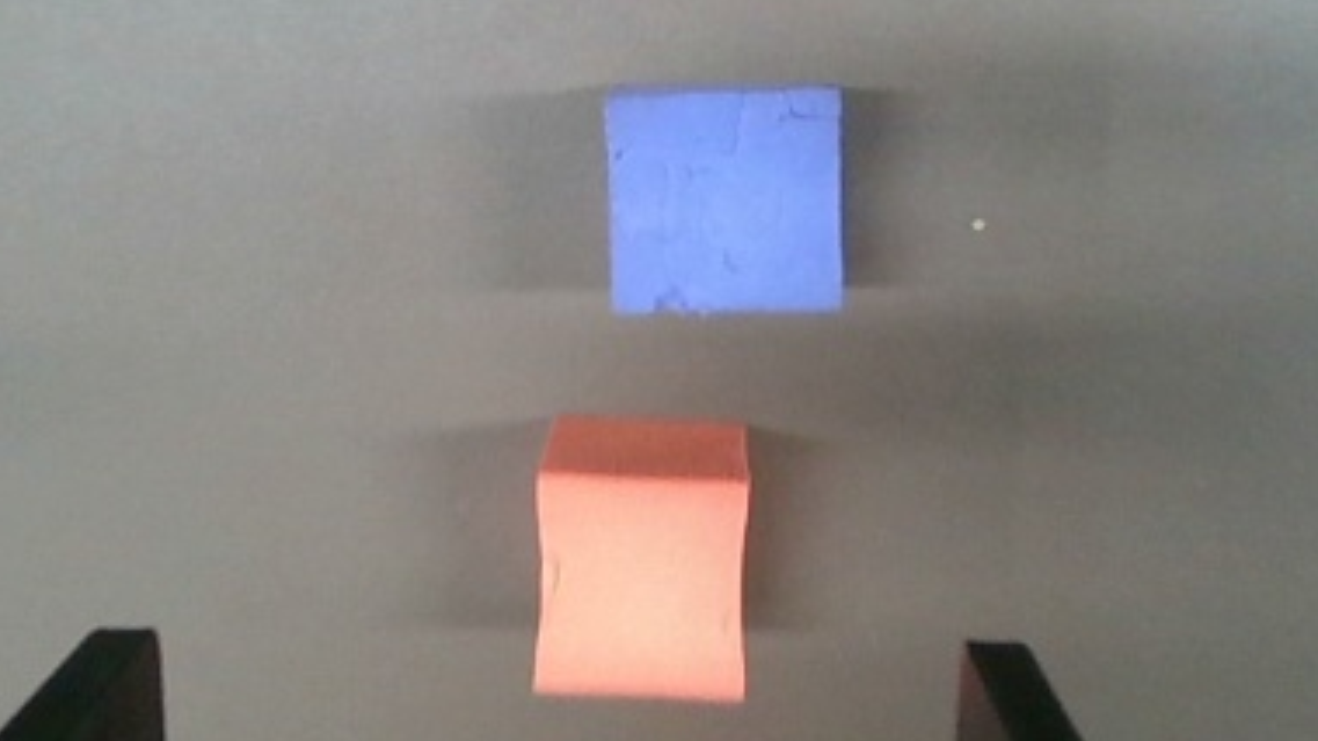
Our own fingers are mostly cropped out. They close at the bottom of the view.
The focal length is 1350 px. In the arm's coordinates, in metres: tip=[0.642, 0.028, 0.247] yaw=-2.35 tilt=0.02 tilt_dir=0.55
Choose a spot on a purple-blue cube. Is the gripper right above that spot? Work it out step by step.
Purple-blue cube: pixel (718, 175)
Where the gripper would land: (632, 339)
Gap right in the image ~ 0.025 m
Gap up in the image ~ 0.054 m
Image right, in the arm's axes = (cos(yaw), sin(yaw)) = (cos(-2.35), sin(-2.35)) = (-0.703, -0.711)
Image up, in the arm's axes = (-sin(yaw), cos(yaw)) = (0.711, -0.703)
Move = gap right * image right + gap up * image up = 0.025 * (-0.703, -0.711) + 0.054 * (0.711, -0.703) = (0.021, -0.056) m
Target = tip + move = (0.642, 0.028) + (0.021, -0.056) = (0.663, -0.028) m
Length of the move = sqrt(0.021**2 + (-0.056)**2) = 0.060 m
Lined up (within 0.02 m)? 0.060 >= 0.02, so no
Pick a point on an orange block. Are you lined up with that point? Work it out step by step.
Orange block: pixel (641, 495)
Where the gripper would land: (632, 339)
Gap right in the image ~ 0.004 m
Gap up in the image ~ -0.033 m
Image right, in the arm's axes = (cos(yaw), sin(yaw)) = (cos(-2.35), sin(-2.35)) = (-0.703, -0.711)
Image up, in the arm's axes = (-sin(yaw), cos(yaw)) = (0.711, -0.703)
Move = gap right * image right + gap up * image up = 0.004 * (-0.703, -0.711) + (-0.033) * (0.711, -0.703) = (-0.026, 0.020) m
Target = tip + move = (0.642, 0.028) + (-0.026, 0.020) = (0.616, 0.048) m
Length of the move = sqrt((-0.026)**2 + 0.020**2) = 0.033 m
Lined up (within 0.02 m)? 0.033 >= 0.02, so no
